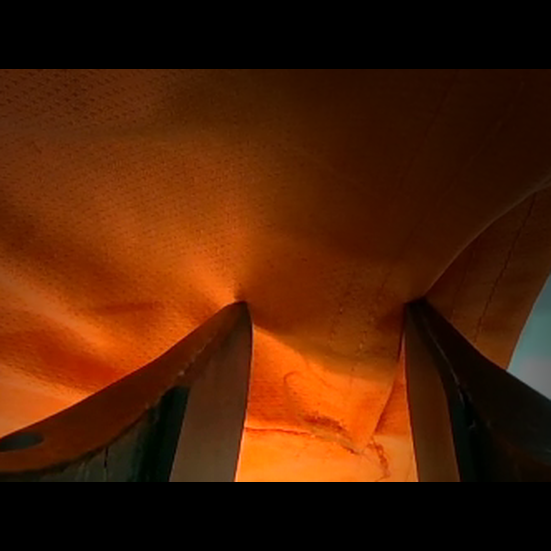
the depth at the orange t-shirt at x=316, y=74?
Around 95 mm.

